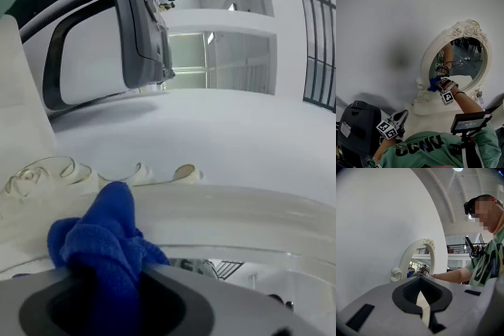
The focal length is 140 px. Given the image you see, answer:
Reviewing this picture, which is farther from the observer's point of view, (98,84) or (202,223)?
(98,84)

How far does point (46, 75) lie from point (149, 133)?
0.450 metres

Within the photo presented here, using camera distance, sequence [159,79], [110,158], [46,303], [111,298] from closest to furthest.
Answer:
1. [46,303]
2. [111,298]
3. [110,158]
4. [159,79]

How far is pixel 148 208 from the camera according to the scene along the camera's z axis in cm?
11.8

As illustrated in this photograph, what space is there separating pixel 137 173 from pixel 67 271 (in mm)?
125

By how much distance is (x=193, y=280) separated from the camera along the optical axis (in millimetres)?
71

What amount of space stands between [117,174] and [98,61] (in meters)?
0.414

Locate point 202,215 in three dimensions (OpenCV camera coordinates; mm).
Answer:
(29, 37, 116)

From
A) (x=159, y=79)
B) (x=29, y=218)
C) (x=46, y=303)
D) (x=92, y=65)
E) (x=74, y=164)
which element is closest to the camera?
(x=46, y=303)

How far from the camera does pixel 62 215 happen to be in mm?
106

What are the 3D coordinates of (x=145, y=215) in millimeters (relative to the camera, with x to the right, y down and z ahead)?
(-17, 39, 113)

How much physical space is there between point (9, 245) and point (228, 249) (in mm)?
216

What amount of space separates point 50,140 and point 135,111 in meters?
0.449

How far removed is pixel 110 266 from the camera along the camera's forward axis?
6.8 centimetres

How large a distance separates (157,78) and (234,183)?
21.48 inches

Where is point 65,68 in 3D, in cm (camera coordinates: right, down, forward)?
(-32.5, -37.1, 38.6)

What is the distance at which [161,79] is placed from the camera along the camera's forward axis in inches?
24.26

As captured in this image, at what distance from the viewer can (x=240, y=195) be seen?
0.136 metres

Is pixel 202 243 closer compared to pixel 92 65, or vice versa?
pixel 202 243

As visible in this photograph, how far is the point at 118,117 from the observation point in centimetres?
62.6

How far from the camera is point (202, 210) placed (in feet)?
0.390

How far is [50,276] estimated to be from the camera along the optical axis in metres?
0.047
